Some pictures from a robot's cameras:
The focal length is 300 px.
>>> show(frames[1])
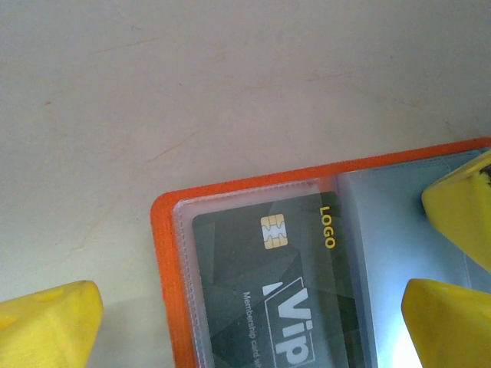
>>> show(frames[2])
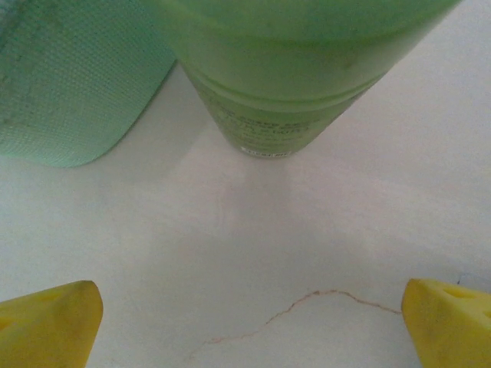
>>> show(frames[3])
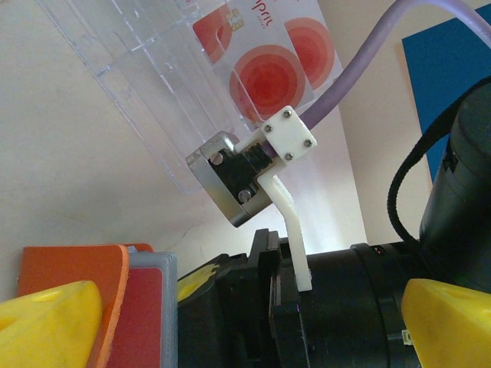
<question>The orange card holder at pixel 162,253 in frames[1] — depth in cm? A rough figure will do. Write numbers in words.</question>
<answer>Eleven centimetres.</answer>
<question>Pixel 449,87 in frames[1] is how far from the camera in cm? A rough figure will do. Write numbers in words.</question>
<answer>Thirteen centimetres.</answer>
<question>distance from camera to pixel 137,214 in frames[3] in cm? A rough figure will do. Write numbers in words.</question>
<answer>Nineteen centimetres.</answer>
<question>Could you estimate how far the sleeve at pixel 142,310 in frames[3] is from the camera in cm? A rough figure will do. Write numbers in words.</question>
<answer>Eleven centimetres.</answer>
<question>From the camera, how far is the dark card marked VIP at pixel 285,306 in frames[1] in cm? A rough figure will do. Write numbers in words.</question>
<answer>Eleven centimetres.</answer>
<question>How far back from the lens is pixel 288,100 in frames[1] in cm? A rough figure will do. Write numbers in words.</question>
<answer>Twelve centimetres.</answer>
